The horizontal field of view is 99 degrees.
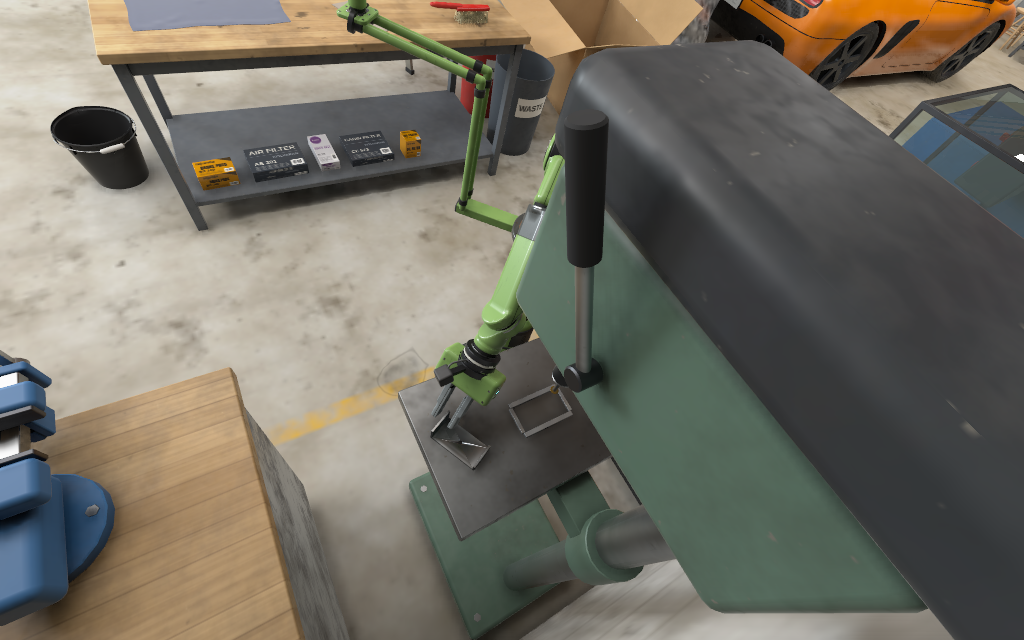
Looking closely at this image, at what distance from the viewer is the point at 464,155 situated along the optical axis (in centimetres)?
247.7

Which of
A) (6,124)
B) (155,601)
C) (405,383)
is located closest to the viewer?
(155,601)

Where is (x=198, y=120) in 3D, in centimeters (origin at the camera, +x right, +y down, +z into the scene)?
(-155.9, -99.2, 219.8)

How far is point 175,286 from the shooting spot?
6.098 ft

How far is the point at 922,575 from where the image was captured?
0.234 meters

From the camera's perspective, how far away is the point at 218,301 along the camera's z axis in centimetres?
186.2

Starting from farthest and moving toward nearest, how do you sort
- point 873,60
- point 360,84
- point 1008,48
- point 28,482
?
point 1008,48, point 873,60, point 360,84, point 28,482

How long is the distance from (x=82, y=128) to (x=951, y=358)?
2911mm

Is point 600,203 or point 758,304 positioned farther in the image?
point 600,203

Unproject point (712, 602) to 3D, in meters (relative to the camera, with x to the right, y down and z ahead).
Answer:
(0.195, 0.275, 0.430)

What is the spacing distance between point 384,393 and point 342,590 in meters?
0.682

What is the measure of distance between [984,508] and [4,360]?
112.5cm

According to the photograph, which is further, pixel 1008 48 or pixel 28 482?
pixel 1008 48

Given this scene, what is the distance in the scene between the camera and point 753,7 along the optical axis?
3.767m

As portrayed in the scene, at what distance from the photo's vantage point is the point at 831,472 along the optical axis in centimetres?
26.2

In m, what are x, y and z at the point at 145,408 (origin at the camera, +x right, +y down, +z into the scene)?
(-0.643, 0.155, 0.776)

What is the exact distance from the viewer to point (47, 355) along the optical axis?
63.36 inches

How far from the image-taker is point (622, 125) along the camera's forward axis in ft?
1.055

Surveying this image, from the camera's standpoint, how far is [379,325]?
195.7cm

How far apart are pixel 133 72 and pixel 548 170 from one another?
164.6 cm

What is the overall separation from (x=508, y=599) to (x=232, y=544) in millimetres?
1014

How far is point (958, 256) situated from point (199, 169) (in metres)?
2.415

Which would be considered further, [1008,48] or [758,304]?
[1008,48]
